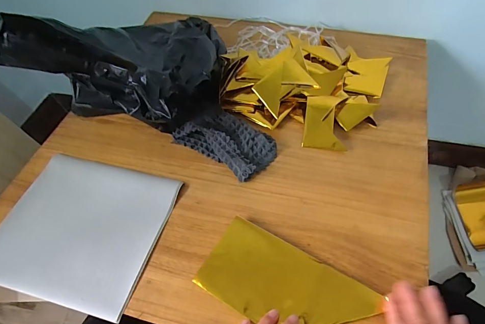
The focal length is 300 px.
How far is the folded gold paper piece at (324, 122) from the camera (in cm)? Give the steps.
Endpoints: (324, 95), (324, 149)
True size ≈ 9.6 cm
Size in the image = 149 - 95 = 54 px
Depth = focal length * true size / size in the image = 300 * 9.6 / 54 = 53.3 cm
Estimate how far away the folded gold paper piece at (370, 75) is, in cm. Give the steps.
Endpoints: (344, 77), (386, 77)
True size ≈ 8.3 cm
Size in the image = 386 - 344 = 42 px
Depth = focal length * true size / size in the image = 300 * 8.3 / 42 = 59.3 cm
